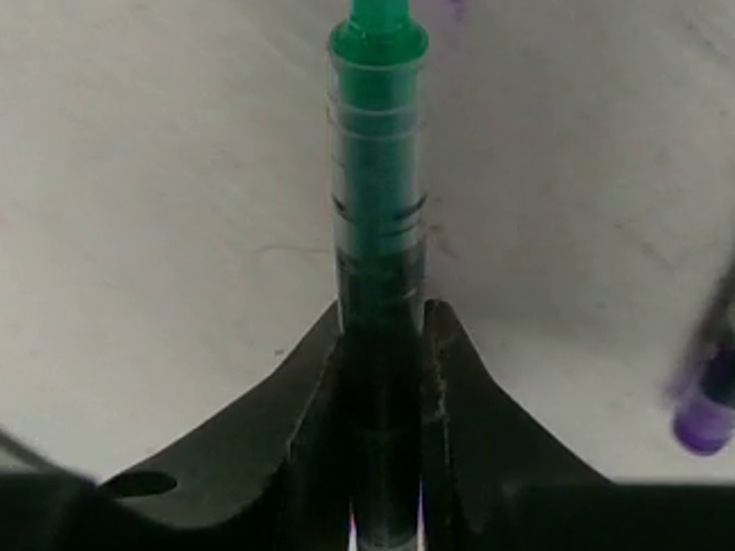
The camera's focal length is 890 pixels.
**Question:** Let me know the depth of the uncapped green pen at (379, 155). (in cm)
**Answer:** 8.7 centimeters

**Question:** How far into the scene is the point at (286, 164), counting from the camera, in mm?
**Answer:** 142 millimeters

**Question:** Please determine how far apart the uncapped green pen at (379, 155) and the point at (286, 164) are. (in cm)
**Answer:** 5.7 centimeters

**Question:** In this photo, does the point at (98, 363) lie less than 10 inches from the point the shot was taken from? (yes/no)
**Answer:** Yes

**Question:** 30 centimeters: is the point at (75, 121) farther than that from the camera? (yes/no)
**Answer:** No

